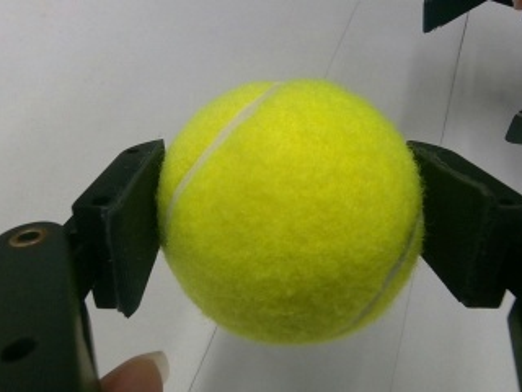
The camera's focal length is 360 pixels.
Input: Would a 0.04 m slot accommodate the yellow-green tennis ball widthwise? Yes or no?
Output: No
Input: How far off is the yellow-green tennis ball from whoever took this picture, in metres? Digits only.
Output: 0.073
